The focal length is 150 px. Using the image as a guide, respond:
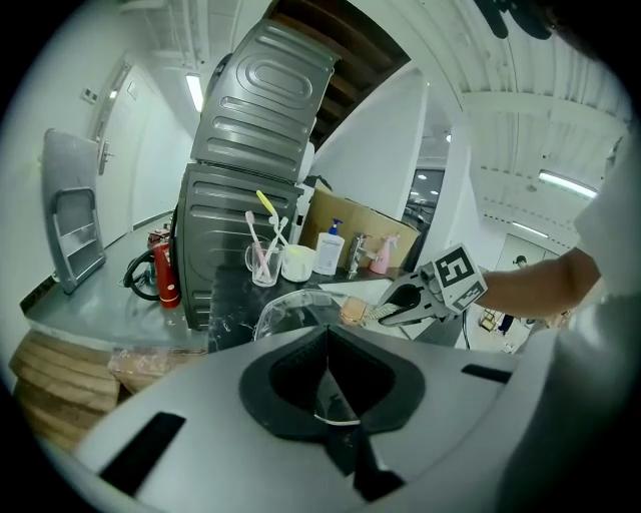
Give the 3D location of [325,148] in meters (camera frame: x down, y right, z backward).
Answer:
(-1.581, 0.048, -2.033)

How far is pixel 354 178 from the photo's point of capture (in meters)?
1.520

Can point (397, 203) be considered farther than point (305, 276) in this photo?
Yes

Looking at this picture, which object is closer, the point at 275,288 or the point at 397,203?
the point at 275,288

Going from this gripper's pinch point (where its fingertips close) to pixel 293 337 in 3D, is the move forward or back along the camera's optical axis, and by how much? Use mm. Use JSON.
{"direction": "back", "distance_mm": 24}

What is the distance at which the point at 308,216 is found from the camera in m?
1.035

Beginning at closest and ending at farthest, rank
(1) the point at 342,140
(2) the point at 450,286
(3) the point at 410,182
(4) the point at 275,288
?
(2) the point at 450,286 < (4) the point at 275,288 < (3) the point at 410,182 < (1) the point at 342,140

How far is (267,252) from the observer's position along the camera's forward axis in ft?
1.251

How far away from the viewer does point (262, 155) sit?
553mm

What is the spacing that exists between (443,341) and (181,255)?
98.1 cm

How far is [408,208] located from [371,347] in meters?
1.576

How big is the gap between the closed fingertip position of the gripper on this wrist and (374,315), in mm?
181

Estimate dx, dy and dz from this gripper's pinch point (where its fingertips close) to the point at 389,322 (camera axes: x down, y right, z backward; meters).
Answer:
(0.075, 0.116, -0.140)

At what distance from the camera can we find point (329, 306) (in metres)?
0.357

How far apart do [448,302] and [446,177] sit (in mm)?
2061

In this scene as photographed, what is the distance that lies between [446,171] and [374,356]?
2.263m

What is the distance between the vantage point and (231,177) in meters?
0.524

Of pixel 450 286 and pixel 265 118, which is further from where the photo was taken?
pixel 265 118

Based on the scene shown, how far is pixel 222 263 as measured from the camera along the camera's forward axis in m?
0.630

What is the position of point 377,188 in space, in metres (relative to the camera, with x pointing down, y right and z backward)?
(-0.584, 0.505, -1.277)

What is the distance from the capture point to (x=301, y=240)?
1146mm

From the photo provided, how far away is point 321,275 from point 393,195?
39.90 inches

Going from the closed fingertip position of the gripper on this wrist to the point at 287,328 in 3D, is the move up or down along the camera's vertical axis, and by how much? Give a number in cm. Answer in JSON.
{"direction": "down", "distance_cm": 8.2}

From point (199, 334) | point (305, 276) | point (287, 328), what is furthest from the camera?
point (199, 334)

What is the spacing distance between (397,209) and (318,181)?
652mm

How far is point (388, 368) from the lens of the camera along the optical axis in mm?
52

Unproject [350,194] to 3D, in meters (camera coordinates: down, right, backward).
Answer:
(-0.624, 0.304, -1.557)
